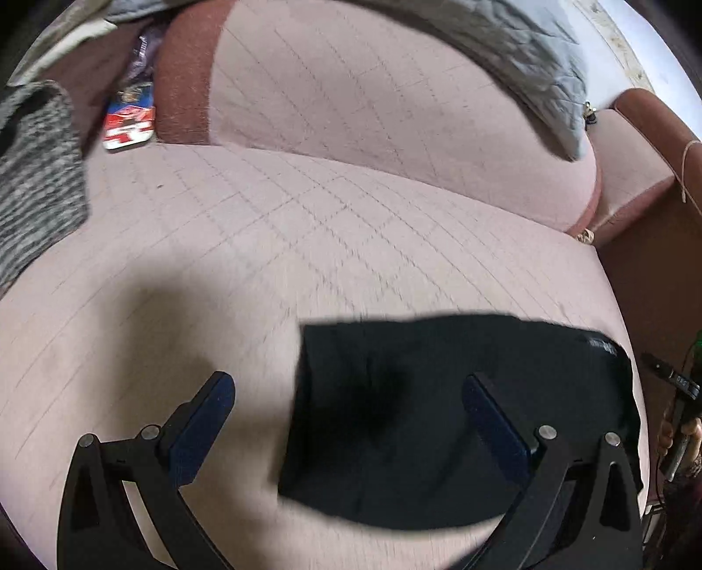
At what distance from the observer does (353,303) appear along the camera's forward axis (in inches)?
7.15

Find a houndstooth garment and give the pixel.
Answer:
(35, 176)

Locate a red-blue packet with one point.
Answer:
(129,127)

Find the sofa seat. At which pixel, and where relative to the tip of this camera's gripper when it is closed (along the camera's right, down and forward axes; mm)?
[307,228], offset (-32, -86, 73)

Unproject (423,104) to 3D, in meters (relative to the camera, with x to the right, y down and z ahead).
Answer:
(0.082, -0.207, 0.233)

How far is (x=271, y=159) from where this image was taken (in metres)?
0.241

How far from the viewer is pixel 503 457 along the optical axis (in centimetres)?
6.5

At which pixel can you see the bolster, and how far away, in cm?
(373,91), 22.1 cm

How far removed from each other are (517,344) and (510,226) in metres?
0.211

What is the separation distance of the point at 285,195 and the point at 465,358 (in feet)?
0.626

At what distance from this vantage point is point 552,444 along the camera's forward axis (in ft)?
0.174

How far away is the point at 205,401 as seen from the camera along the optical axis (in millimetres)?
82

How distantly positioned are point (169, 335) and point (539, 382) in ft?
0.917

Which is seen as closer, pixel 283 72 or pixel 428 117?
pixel 283 72

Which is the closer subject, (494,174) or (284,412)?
(284,412)

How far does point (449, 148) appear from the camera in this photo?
276 mm

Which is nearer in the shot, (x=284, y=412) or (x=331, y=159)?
(x=284, y=412)

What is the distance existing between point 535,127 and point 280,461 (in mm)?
449

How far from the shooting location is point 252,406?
130 millimetres

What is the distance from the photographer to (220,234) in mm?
176

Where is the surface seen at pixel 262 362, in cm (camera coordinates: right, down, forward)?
(-4.9, 3.9, 14.4)
